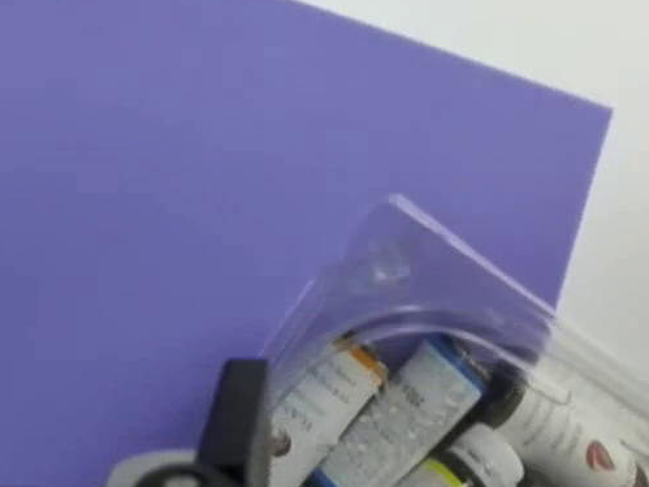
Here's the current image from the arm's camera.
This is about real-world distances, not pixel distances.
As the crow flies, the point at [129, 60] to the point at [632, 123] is 16.2cm.
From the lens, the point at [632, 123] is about 31.5cm away.
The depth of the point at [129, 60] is 27.6cm.
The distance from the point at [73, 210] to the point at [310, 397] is 8.7cm.
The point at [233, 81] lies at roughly 28.4cm from the camera.
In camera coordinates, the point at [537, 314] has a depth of 31.3cm.
